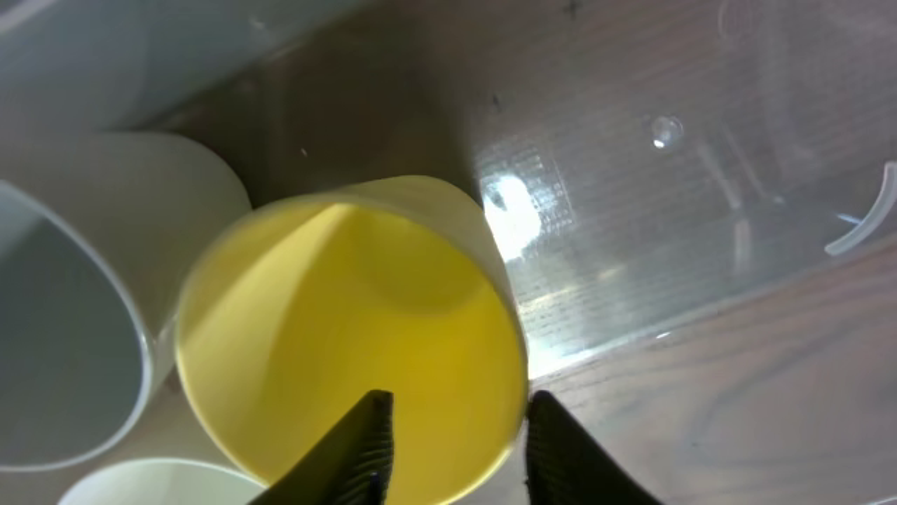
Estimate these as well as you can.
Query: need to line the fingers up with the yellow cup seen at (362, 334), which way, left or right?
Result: left
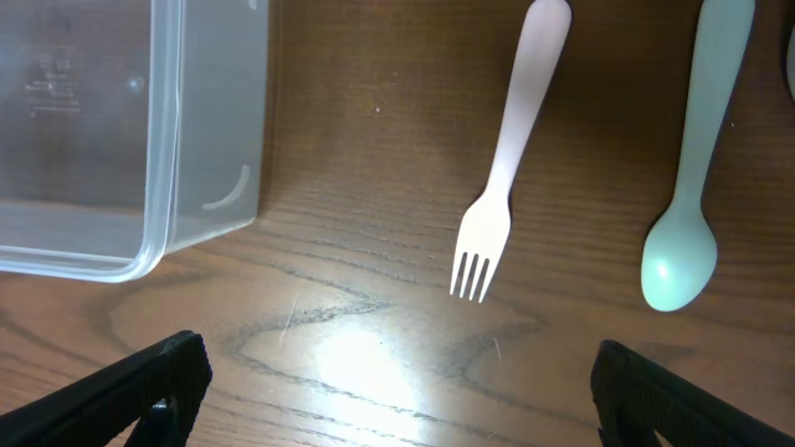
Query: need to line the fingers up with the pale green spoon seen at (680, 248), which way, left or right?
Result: right
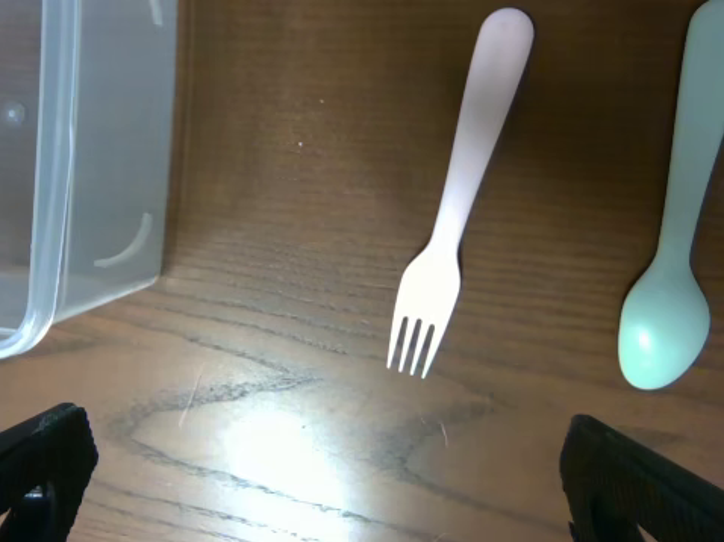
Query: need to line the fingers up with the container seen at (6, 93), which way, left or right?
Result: left
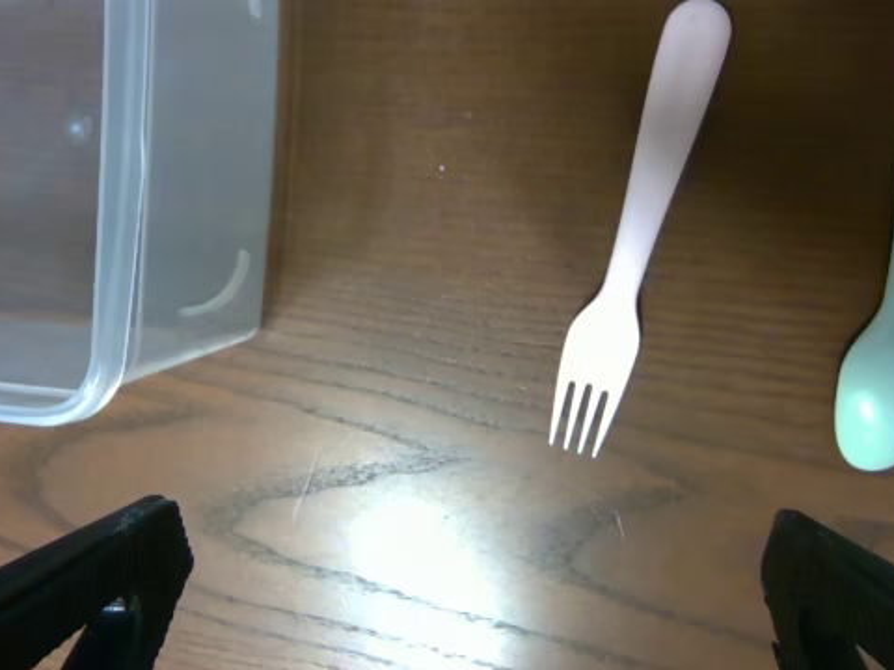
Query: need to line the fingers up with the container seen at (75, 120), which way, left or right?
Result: left
